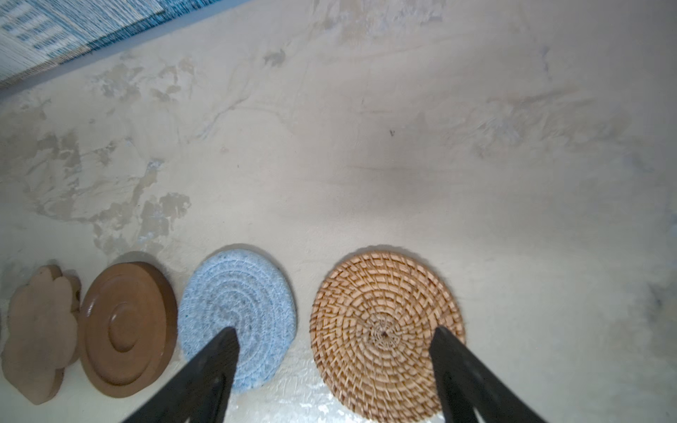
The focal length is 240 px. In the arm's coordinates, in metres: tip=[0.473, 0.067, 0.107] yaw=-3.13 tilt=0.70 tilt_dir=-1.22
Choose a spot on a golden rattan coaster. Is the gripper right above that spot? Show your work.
Golden rattan coaster: pixel (382, 304)
Going straight down, the gripper lands at: (363, 304)
Gap right in the image ≈ 0.014 m
Gap up in the image ≈ 0.000 m
Image right, in the arm's axes = (cos(yaw), sin(yaw)) = (cos(-3.13), sin(-3.13)) = (-1.000, -0.012)
Image up, in the arm's axes = (-sin(yaw), cos(yaw)) = (0.012, -1.000)
Move = gap right × image right + gap up × image up = 0.014 × (-1.000, -0.012) + 0.000 × (0.012, -1.000) = (-0.014, 0.000) m
Goal = tip + move = (0.473, 0.067) + (-0.014, 0.000) = (0.459, 0.067) m
Distance to move = √((-0.014)² + 0.000²) = 0.014 m
Lined up (within 0.02 m)? 0.014 < 0.02, so yes
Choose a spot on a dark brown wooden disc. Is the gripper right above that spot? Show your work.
Dark brown wooden disc: pixel (128, 314)
Going straight down, the gripper lands at: (363, 304)
Gap right in the image ≈ -0.221 m
Gap up in the image ≈ -0.017 m
Image right, in the arm's axes = (cos(yaw), sin(yaw)) = (cos(-3.13), sin(-3.13)) = (-1.000, -0.012)
Image up, in the arm's axes = (-sin(yaw), cos(yaw)) = (0.012, -1.000)
Move = gap right × image right + gap up × image up = -0.221 × (-1.000, -0.012) + (-0.017) × (0.012, -1.000) = (0.221, 0.020) m
Goal = tip + move = (0.473, 0.067) + (0.221, 0.020) = (0.694, 0.087) m
Distance to move = √(0.221² + 0.020²) = 0.222 m
Lined up (within 0.02 m)? 0.222 ≥ 0.02, so no
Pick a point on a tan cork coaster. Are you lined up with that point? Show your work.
Tan cork coaster: pixel (53, 335)
Going straight down, the gripper lands at: (363, 304)
Gap right in the image ≈ -0.323 m
Gap up in the image ≈ -0.041 m
Image right, in the arm's axes = (cos(yaw), sin(yaw)) = (cos(-3.13), sin(-3.13)) = (-1.000, -0.012)
Image up, in the arm's axes = (-sin(yaw), cos(yaw)) = (0.012, -1.000)
Move = gap right × image right + gap up × image up = -0.323 × (-1.000, -0.012) + (-0.041) × (0.012, -1.000) = (0.323, 0.045) m
Goal = tip + move = (0.473, 0.067) + (0.323, 0.045) = (0.796, 0.112) m
Distance to move = √(0.323² + 0.045²) = 0.326 m
Lined up (within 0.02 m)? 0.326 ≥ 0.02, so no
